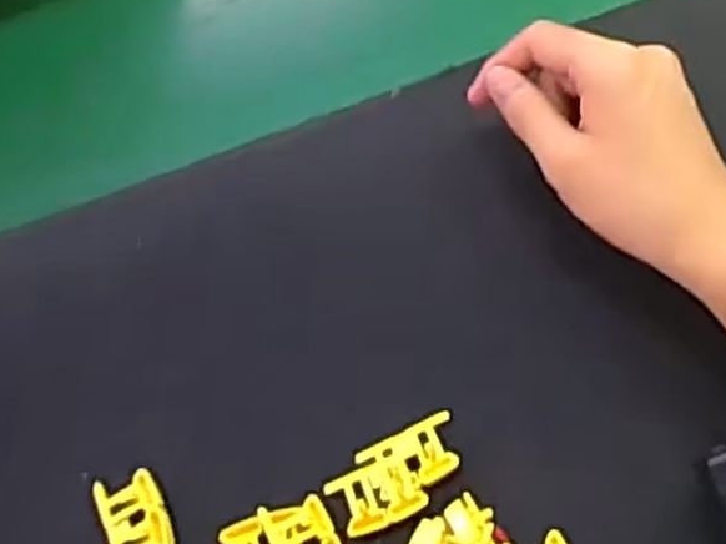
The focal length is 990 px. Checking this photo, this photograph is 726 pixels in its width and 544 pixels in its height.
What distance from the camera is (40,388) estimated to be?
1.641 feet

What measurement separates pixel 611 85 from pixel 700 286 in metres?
0.094

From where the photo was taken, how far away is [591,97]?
421 mm

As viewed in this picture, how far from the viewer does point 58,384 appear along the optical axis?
499 millimetres

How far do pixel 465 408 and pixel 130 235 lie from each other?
19.1 centimetres

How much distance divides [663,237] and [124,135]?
1.868 ft

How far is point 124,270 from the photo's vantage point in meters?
0.510

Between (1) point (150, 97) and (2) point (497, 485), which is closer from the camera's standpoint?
(2) point (497, 485)

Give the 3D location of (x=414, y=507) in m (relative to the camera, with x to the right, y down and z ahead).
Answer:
(0.023, 0.099, 0.435)

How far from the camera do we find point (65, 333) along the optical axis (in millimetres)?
507

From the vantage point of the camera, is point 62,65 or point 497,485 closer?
point 497,485

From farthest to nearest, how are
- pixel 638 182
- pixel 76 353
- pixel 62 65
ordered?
pixel 62 65 → pixel 76 353 → pixel 638 182

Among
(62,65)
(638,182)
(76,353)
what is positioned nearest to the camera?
(638,182)

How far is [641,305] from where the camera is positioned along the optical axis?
448 millimetres

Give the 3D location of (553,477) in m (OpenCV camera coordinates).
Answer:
(0.084, 0.089, 0.439)

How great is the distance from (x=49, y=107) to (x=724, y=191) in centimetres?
57.4

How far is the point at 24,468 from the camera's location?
484 millimetres

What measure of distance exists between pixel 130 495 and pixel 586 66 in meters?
0.277

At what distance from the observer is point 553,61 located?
439 millimetres

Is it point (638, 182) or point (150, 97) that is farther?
point (150, 97)

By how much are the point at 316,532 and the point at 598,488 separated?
123 mm

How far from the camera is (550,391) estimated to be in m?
0.447

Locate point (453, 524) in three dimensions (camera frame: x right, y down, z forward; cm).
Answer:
(3.9, 10.4, 42.1)
